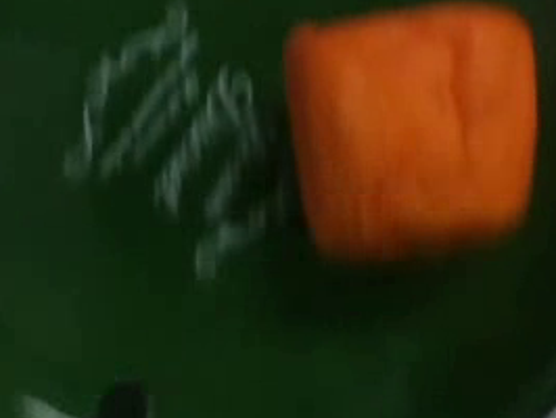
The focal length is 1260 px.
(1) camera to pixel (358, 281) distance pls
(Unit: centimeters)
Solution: 33.0 centimeters
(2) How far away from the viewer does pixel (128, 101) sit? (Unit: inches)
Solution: 13.5 inches
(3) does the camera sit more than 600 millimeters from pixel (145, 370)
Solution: nope
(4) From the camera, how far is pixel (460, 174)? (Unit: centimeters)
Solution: 28.5 centimeters
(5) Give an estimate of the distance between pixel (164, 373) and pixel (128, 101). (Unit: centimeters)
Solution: 7.4 centimeters
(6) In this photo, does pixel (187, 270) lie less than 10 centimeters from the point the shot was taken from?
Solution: nope
